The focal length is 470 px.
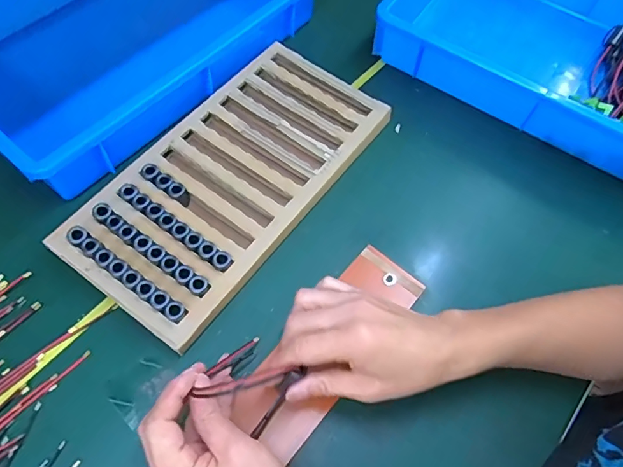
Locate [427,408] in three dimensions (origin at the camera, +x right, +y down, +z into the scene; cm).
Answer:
(10.6, 16.0, 42.7)

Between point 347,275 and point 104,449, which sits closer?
point 104,449

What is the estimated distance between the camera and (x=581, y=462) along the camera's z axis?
34.4cm

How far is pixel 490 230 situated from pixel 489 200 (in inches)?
1.53

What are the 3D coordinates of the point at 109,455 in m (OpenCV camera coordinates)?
(-0.167, 0.183, 0.385)

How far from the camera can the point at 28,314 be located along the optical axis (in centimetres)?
43.2

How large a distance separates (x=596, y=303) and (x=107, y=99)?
2.035ft

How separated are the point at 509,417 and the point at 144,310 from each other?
34.0 cm

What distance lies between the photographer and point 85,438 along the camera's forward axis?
39.0cm

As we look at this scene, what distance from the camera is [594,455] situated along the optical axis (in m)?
0.335

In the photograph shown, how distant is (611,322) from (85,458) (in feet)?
1.471

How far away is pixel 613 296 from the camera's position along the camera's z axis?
0.397m

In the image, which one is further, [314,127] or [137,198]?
[314,127]

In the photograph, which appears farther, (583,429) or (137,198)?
(137,198)

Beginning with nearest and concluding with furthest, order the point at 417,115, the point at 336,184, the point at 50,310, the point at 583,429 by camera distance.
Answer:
the point at 583,429 → the point at 50,310 → the point at 336,184 → the point at 417,115

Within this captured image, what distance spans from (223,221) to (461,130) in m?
0.309

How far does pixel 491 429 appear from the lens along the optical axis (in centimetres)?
41.4

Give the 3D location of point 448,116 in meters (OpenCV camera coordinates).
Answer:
(0.168, -0.144, 0.574)

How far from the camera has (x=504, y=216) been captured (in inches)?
20.56

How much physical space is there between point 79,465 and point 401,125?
47.1 centimetres

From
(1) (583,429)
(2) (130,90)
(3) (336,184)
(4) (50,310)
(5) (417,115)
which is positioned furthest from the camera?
(2) (130,90)

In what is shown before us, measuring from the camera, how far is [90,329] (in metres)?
0.430

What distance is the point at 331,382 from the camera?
364mm
